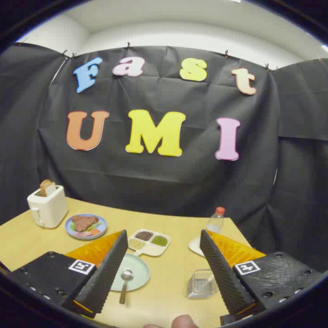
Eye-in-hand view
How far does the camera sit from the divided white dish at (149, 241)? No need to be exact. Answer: 0.50 metres
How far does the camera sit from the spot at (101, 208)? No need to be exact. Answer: 0.75 metres
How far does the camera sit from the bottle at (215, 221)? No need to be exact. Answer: 0.46 metres
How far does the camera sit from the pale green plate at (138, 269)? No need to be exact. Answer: 0.34 metres
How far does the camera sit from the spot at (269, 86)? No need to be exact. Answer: 0.76 metres
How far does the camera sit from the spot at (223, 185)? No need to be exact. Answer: 0.86 metres
